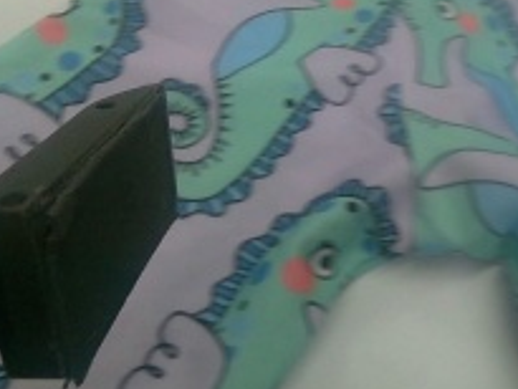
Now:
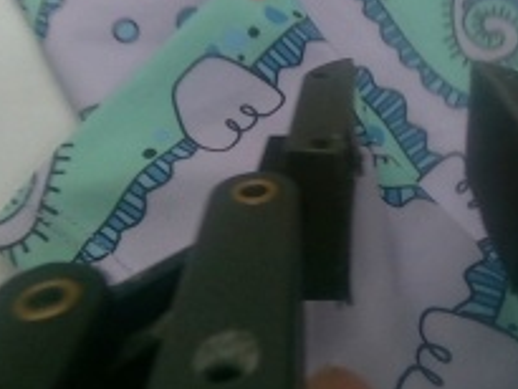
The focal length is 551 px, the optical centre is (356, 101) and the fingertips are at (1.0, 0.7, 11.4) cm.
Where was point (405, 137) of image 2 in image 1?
[511, 30]
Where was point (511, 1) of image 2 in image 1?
out of view
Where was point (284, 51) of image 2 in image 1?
out of view
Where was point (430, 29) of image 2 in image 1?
out of view
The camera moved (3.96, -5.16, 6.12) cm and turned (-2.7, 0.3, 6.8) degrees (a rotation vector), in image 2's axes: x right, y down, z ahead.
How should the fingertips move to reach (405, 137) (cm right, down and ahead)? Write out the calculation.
In image 1: (511, 30)
Lens distortion: small
With the camera's turn undone = (511, 30) rotated by (2.7, -0.3, -6.8) degrees = (498, -14)
Shift in y = -14 - 137 = -151 px
Pixels from centre = -14 - 101 = -115 px
Depth = (focal length * move down - pixels from centre * move ahead) / shift = (551 * (-5.16) - (-115) * 6.12) / (-151) = (-2843.16 - (-703.8)) / (-151) = -2139.36 / (-151) = 14.2 cm
Right of the camera = (x - centre x) * depth / focal length = (405 - 356) * 14.2 / 551 = 1.3 cm
Down from the camera = (y - centre y) * depth / focal length = (137 - 101) * 14.2 / 551 = 0.9 cm
From the fingertips = (right, down, depth) - fingertips = (1.3, 0.9, 14.2) - (1.0, 0.7, 11.4) = (0.3, 0.2, 2.8) cm
If I closed now, would that point be between the fingertips? no
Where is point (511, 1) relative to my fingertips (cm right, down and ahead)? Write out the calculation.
In image 1: out of view, so can't triangulate
Depth: about 16.7 cm
Right of the camera = (x - centre x) * depth / focal length = (511 - 356) * 16.7 / 551 = 4.7 cm
Down from the camera = (y - centre y) * depth / focal length = (1 - 101) * 16.7 / 551 = -3.0 cm
From the fingertips = (right, down, depth) - fingertips = (4.7, -3.0, 16.7) - (1.0, 0.7, 11.4) = (3.7, -3.7, 5.3) cm
If I closed now, would that point be between the fingertips? no
